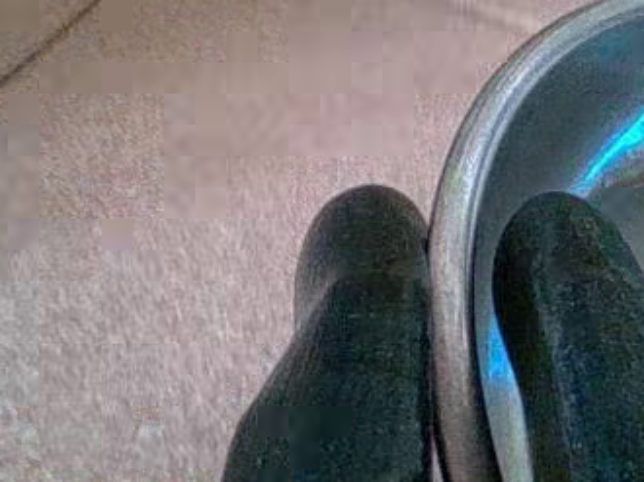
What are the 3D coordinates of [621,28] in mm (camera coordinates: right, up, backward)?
(52, 37, -128)

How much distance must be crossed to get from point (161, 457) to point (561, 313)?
72mm

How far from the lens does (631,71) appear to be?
13.7 cm

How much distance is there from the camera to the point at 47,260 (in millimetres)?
143

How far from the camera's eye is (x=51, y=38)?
0.179 meters

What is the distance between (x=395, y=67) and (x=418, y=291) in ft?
0.365

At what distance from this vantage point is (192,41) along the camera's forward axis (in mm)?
182

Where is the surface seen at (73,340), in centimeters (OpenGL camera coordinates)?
(-4.0, -1.6, -13.3)

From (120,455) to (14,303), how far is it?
0.110 ft

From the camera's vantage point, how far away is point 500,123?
10.9 centimetres

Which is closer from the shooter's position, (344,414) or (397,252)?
(344,414)

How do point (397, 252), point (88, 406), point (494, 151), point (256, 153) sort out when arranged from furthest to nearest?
point (256, 153)
point (88, 406)
point (494, 151)
point (397, 252)

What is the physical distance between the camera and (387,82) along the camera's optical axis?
0.176m

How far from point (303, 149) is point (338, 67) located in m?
0.028

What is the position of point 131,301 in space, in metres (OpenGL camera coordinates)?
(-0.032, -0.010, -0.139)

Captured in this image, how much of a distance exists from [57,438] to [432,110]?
96 mm

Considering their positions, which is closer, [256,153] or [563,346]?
[563,346]

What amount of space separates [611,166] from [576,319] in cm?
8.7

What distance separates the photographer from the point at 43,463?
0.121 m

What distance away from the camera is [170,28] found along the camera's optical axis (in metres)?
0.184

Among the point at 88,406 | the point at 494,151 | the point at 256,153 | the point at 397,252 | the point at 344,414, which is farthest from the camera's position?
the point at 256,153

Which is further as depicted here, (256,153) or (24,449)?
(256,153)

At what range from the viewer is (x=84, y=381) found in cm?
12.9
